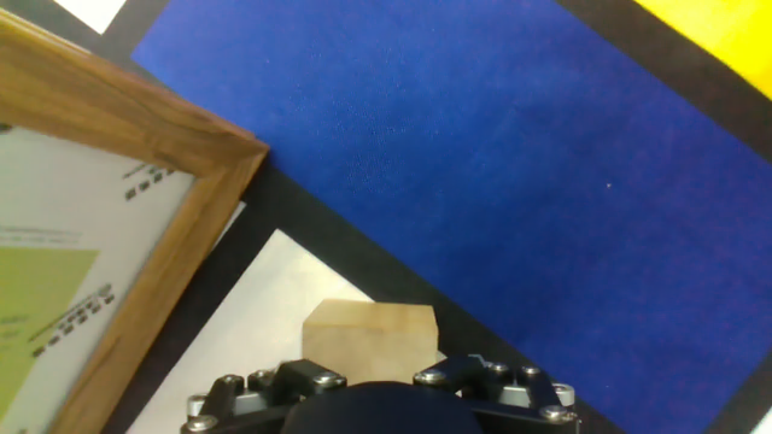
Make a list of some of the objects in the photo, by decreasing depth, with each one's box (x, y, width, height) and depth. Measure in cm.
1. white paper sheet: [129, 230, 243, 204], 29.8 cm
2. wooden picture frame: [0, 10, 268, 424], 16.7 cm

